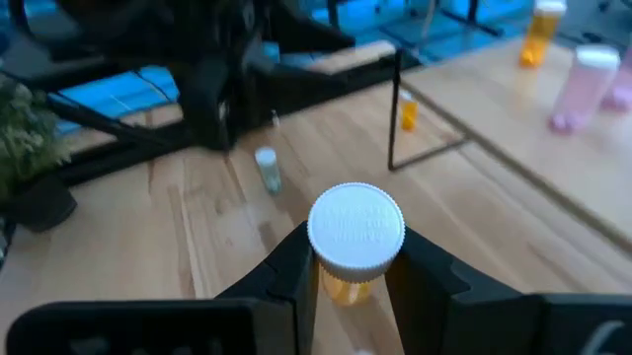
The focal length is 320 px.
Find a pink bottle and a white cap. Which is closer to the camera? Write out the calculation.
Pink bottle: pixel (595, 60), depth ≈ 23.2 cm
White cap: pixel (356, 230), depth ≈ 8.6 cm
Compare the depths: 8.6 < 23.2
Answer: white cap
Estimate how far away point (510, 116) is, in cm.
29.2
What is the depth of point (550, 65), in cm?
35.2
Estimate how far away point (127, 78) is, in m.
0.802
